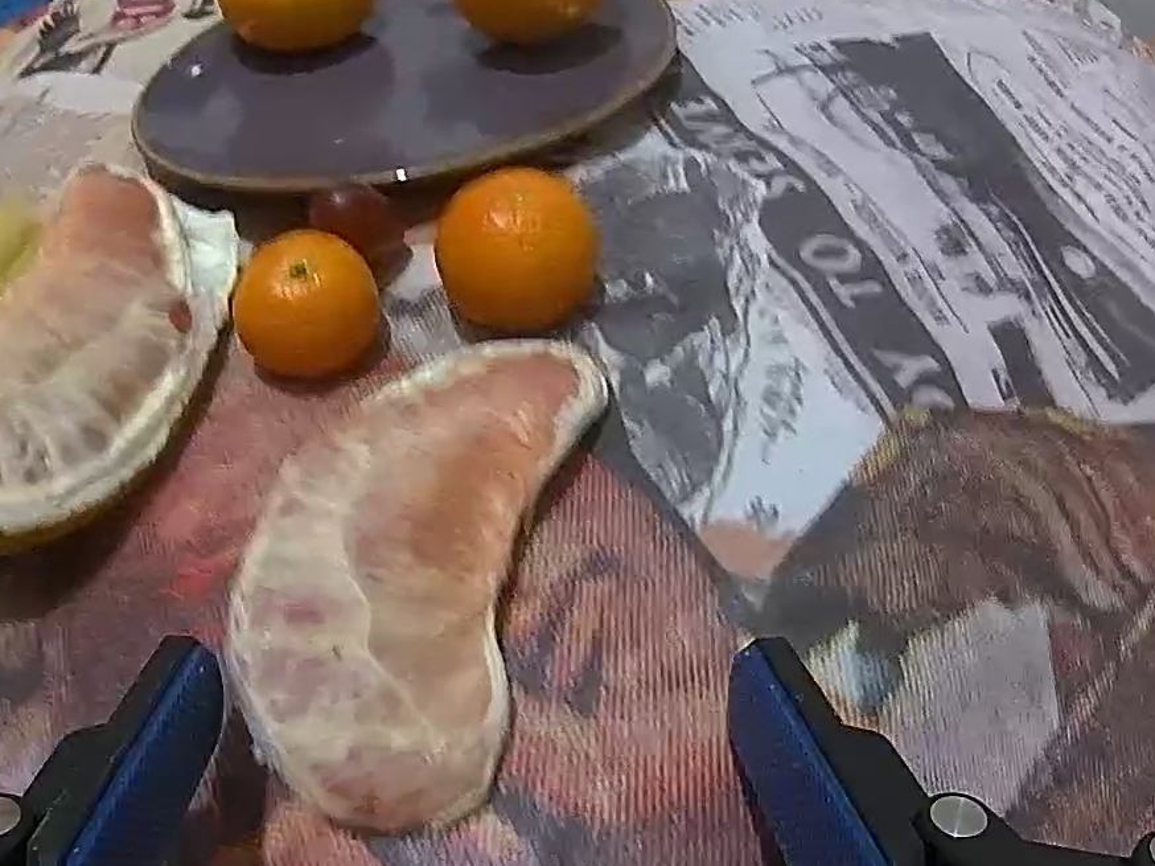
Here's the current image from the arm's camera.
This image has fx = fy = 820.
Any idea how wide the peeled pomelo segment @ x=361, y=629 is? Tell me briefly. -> I'd estimate 4.2 cm.
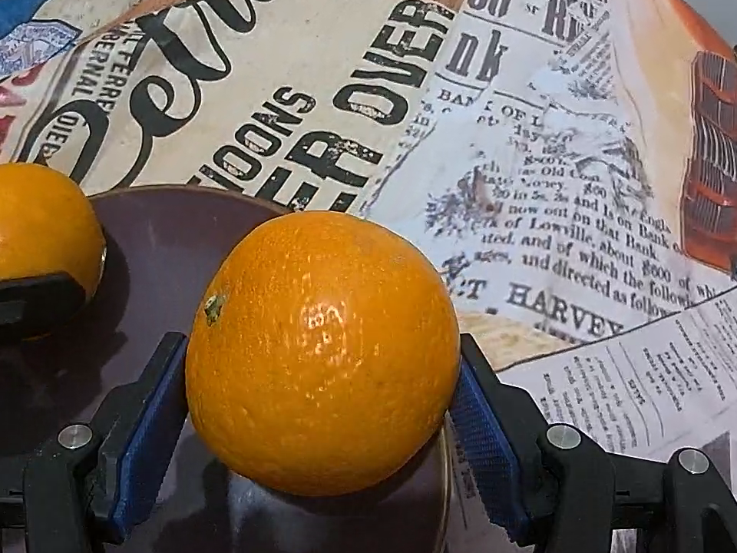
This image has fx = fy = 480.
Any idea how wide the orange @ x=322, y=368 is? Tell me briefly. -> I'd estimate 5.6 cm.
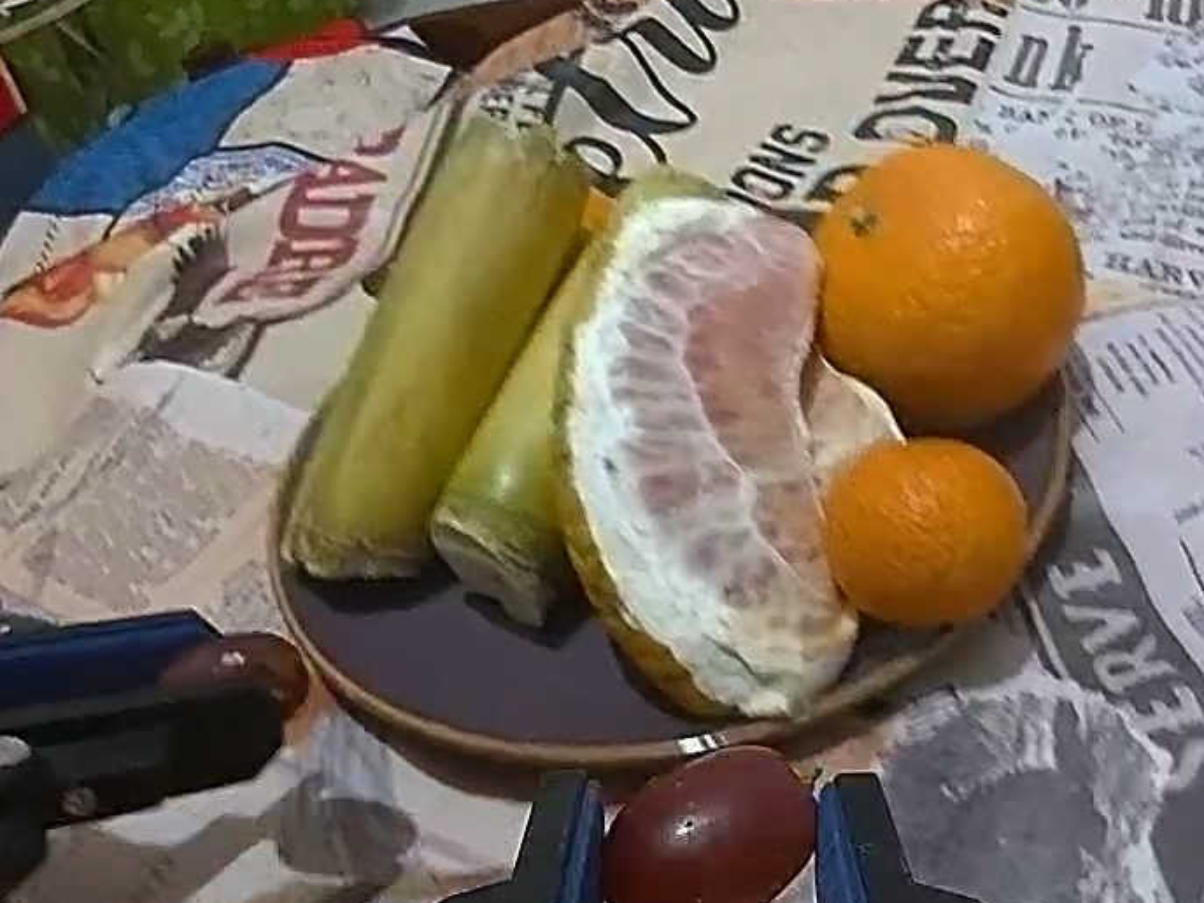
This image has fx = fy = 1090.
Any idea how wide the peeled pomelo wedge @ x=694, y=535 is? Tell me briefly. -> I'd estimate 5.0 cm.
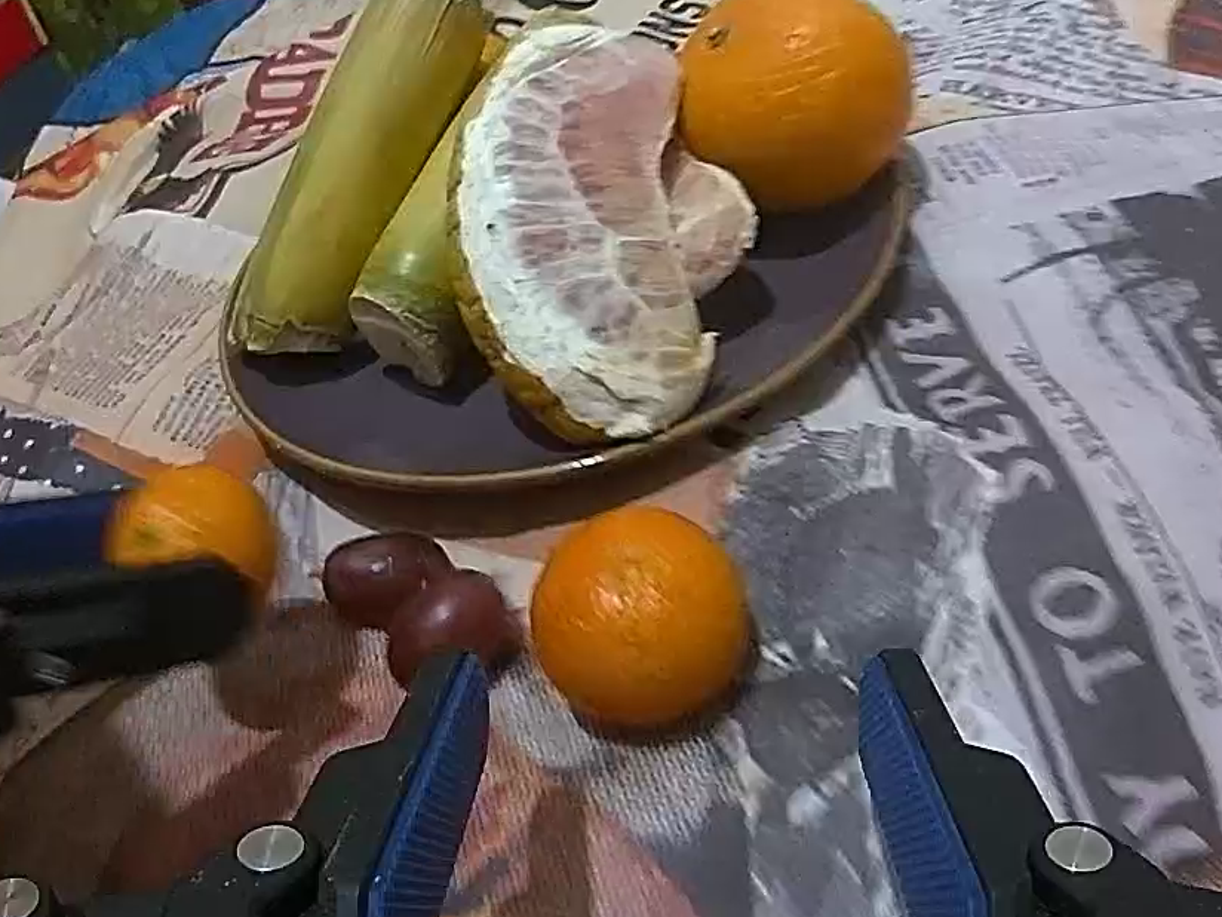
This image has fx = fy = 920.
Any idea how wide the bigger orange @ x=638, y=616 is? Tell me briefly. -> I'd estimate 3.7 cm.
